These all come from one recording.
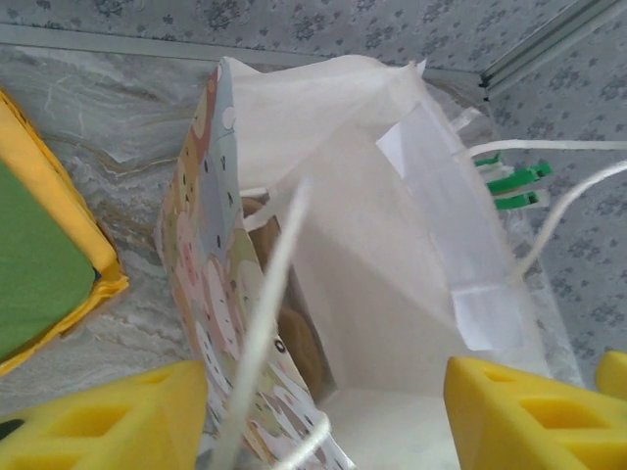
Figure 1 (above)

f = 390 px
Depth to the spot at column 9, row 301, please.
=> 26.9 cm
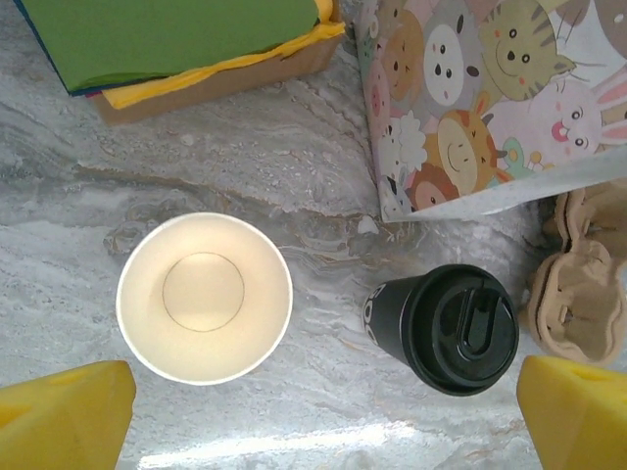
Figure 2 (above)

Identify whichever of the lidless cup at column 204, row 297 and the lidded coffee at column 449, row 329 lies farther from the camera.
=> The lidless cup
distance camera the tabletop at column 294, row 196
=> 35.1 cm
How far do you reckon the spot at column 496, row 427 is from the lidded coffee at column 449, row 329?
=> 22.0 cm
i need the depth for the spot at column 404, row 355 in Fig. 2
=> 26.1 cm
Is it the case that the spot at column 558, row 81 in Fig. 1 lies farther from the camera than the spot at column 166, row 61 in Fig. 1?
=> Yes
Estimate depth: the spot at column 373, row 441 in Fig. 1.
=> 23.4 cm
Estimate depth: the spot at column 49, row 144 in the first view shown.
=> 35.8 cm
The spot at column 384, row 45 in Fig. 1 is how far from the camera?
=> 58.0 cm
